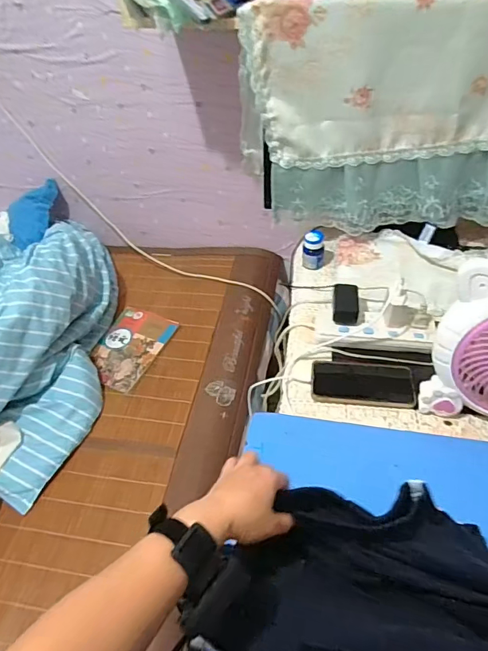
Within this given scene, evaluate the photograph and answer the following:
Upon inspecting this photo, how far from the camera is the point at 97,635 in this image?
300 mm

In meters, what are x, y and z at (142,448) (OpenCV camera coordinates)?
(-0.230, 0.281, 1.007)

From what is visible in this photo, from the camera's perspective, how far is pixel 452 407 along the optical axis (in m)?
0.660

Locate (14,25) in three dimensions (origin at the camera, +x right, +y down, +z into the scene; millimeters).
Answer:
(-549, -718, 1058)

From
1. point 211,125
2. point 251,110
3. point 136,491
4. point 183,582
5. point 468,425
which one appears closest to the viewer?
point 183,582

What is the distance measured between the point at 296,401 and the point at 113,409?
54.5cm

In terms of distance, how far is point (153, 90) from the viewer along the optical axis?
1.128 metres

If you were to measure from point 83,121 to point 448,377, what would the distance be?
3.708ft

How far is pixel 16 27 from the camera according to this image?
1061 mm

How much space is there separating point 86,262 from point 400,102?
2.708 ft

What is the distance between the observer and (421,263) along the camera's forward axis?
2.771 ft

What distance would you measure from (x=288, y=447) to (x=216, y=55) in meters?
0.928

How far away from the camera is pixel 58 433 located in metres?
1.015

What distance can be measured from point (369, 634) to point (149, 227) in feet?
4.190

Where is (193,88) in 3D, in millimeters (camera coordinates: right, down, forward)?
(-128, -596, 1114)

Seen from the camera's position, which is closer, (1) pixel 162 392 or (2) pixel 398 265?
(2) pixel 398 265

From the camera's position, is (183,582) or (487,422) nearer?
(183,582)

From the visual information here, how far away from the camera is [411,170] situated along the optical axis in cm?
82.0

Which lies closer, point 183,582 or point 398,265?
point 183,582

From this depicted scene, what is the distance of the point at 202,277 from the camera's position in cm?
136.8

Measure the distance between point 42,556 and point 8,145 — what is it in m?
1.100

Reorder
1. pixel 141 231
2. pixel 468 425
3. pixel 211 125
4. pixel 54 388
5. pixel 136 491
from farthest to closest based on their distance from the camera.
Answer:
pixel 141 231
pixel 211 125
pixel 54 388
pixel 136 491
pixel 468 425

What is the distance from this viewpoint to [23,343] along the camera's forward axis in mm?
983
